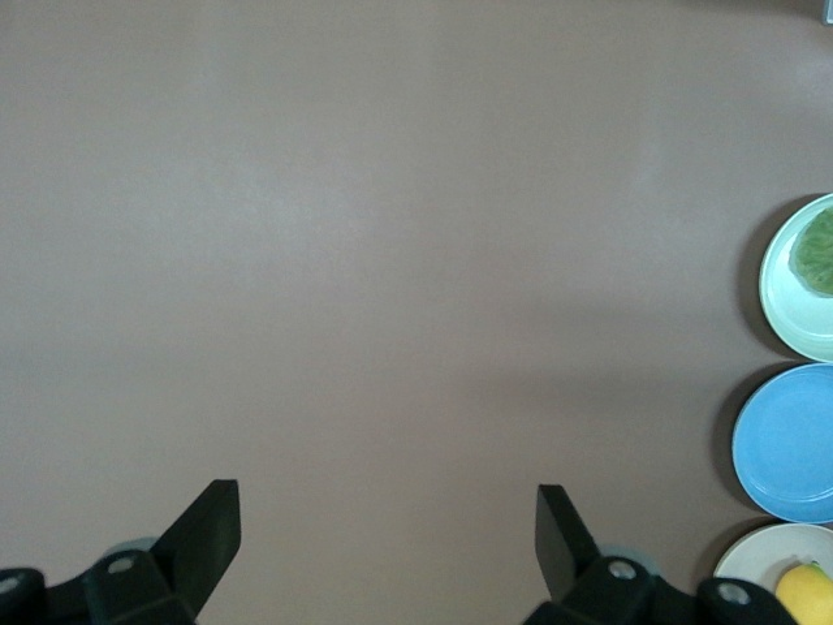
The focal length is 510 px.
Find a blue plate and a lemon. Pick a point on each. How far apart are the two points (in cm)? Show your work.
Blue plate: pixel (782, 443), depth ≈ 60.7 cm
Lemon: pixel (805, 586), depth ≈ 60.3 cm
Difference in the image plane ≈ 17.2 cm
Depth difference = 60.7 - 60.3 = 0.4 cm
Total distance = sqrt(difference in the image plane^2 + depth difference^2) = sqrt(17.2^2 + 0.4^2) = 17.2 cm
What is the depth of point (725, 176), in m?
0.582
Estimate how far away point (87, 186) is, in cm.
59.3
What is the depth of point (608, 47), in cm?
56.8
